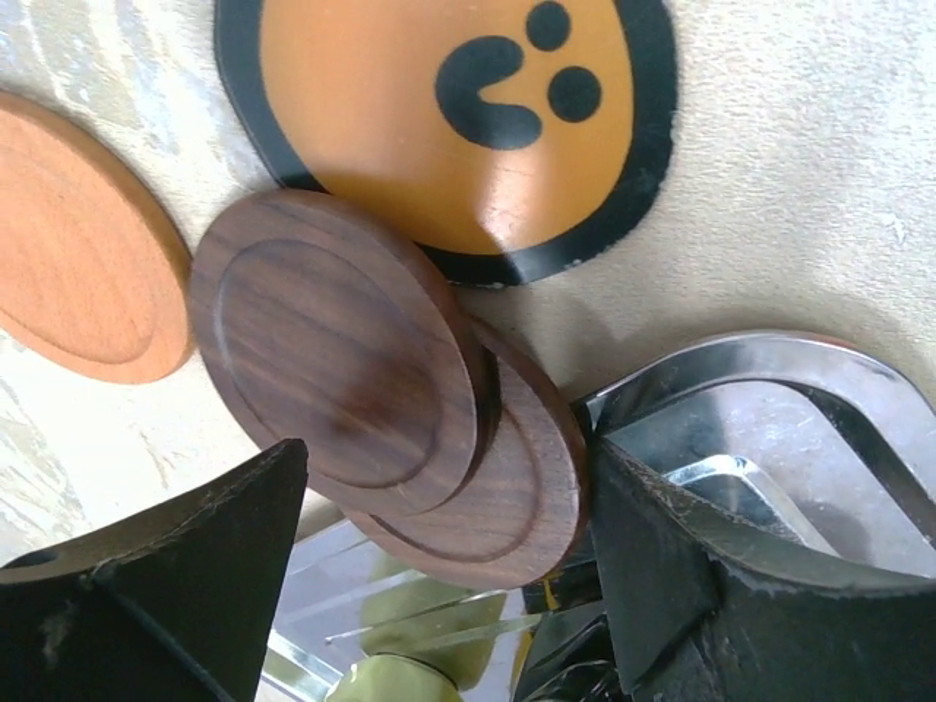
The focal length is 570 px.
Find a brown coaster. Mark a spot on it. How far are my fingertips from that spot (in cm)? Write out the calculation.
Where the fingertips would meet: at (443, 451), depth ≈ 14.8 cm
Brown coaster: at (337, 337), depth ≈ 13.3 cm
Ahead = object depth − fingertip depth = 13.3 − 14.8 = -1.5 cm
Right of the fingertips ≈ -2.4 cm
Down from the fingertips ≈ -2.9 cm
Total distance = √(ahead² + right² + down²) = √((-1.5)² + (-2.4)² + (-2.9)²) = 4.1 cm
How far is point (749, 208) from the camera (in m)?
0.108
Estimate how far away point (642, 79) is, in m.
0.099
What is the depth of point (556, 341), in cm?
13.8
